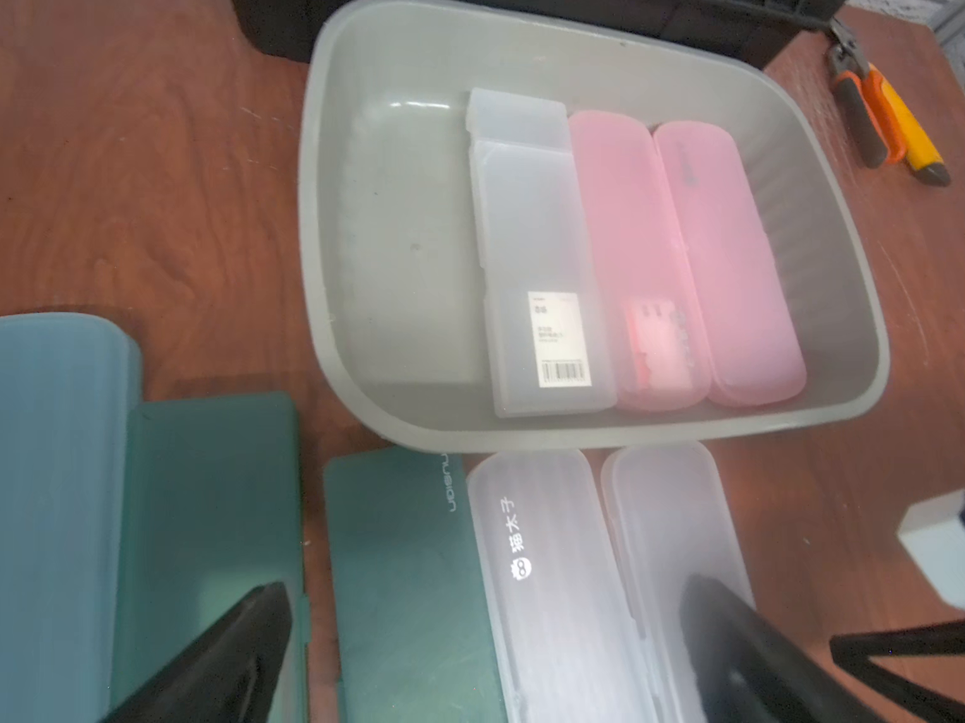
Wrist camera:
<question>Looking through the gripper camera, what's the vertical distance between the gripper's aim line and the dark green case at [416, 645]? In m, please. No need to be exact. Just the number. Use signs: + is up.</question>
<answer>-0.11</answer>
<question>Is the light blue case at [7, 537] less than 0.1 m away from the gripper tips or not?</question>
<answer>no</answer>
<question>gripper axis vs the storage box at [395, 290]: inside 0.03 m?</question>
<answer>no</answer>
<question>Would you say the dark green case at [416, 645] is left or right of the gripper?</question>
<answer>left</answer>
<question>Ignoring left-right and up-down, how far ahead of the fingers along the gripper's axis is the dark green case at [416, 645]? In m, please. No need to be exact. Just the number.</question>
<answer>0.05</answer>
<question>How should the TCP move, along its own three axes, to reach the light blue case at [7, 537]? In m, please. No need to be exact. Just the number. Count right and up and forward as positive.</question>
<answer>[-0.20, -0.05, 0.06]</answer>
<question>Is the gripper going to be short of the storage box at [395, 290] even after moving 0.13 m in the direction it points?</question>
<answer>yes</answer>
